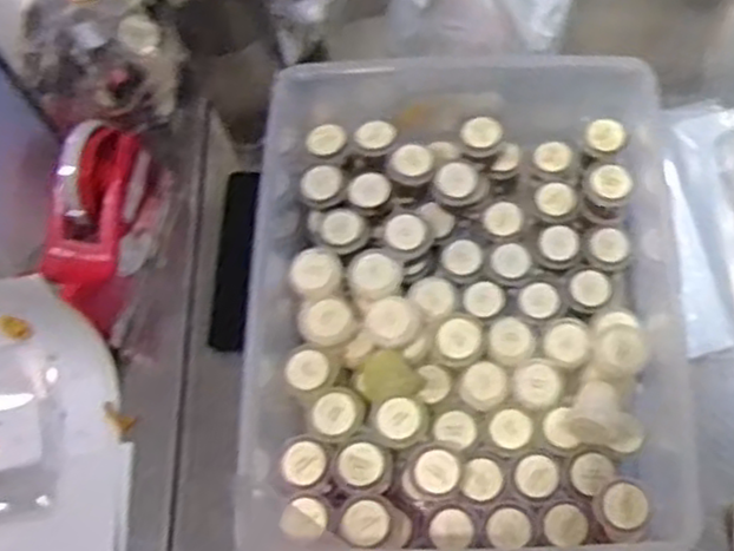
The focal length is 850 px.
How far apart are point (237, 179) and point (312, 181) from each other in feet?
0.299

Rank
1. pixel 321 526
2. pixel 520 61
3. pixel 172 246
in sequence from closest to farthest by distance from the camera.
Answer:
pixel 321 526 < pixel 520 61 < pixel 172 246

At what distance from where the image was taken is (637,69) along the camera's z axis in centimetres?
60.9

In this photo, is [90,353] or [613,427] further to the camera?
[90,353]

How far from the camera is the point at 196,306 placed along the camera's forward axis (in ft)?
2.299

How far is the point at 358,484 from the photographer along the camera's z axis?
562 mm

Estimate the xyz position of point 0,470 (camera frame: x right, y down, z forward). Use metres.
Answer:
(-0.264, 0.143, 0.644)

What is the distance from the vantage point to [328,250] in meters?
0.639

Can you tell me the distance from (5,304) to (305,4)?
1.115 ft

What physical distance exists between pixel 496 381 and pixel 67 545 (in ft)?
1.094

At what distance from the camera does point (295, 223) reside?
0.689m

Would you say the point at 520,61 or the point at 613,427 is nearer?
the point at 613,427

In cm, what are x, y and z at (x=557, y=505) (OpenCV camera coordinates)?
(13.3, 16.1, 57.5)

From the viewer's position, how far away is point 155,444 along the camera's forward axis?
2.165 ft

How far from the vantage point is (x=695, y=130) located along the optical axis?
70.7cm

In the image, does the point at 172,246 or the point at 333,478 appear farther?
the point at 172,246

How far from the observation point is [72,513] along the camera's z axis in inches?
25.22

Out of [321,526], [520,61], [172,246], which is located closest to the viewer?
[321,526]

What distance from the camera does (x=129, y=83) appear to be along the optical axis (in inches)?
27.80

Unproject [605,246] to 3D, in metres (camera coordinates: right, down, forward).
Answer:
(0.187, -0.023, 0.648)

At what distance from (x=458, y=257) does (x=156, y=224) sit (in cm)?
25.5

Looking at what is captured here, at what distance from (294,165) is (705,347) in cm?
34.7

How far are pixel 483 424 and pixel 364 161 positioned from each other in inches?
9.10
